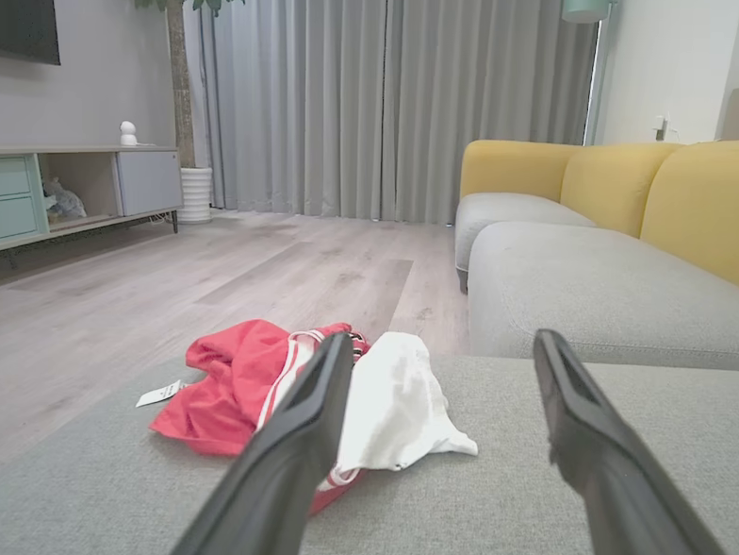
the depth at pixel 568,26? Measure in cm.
331.9 cm
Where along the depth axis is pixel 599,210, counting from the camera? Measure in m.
1.979 m
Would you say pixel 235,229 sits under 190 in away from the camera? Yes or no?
yes
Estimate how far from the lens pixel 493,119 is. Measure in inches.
139.8 in
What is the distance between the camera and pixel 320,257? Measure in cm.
253.3 cm
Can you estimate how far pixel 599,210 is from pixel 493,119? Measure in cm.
182.1 cm
